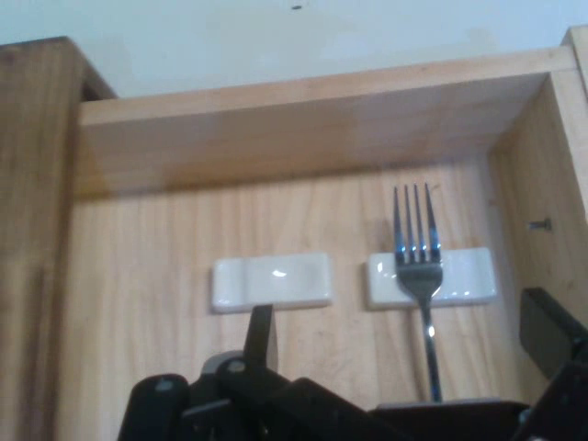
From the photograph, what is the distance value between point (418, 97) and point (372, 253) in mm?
103

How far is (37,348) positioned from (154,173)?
0.501 ft

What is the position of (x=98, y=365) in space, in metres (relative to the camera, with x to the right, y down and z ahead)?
(-0.123, 0.091, 0.351)

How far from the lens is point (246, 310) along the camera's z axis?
1.139 ft

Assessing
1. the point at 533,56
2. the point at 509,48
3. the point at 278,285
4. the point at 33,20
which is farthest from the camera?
the point at 33,20

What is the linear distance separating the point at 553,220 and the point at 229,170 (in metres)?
0.200

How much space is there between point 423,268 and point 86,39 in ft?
1.145

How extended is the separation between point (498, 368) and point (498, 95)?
158 millimetres

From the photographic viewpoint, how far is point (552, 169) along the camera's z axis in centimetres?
30.3

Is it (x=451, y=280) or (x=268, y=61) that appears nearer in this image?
(x=451, y=280)

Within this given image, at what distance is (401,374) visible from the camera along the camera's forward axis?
33.2 cm

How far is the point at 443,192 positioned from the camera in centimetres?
36.7

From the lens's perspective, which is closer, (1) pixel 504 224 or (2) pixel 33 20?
(1) pixel 504 224

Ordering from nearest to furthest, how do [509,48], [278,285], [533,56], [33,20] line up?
[533,56]
[278,285]
[509,48]
[33,20]

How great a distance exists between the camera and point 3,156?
287mm

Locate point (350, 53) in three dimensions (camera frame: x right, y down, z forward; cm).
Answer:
(4.5, -13.3, 44.6)

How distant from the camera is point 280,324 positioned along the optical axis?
0.348 meters

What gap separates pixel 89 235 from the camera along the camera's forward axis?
0.382 m

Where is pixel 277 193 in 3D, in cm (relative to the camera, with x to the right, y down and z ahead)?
(-1.2, -1.8, 37.8)

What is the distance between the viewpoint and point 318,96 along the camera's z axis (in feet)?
1.009

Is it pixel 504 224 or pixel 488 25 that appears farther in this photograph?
pixel 488 25

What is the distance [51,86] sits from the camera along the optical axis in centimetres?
30.2

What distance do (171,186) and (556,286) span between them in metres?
0.249
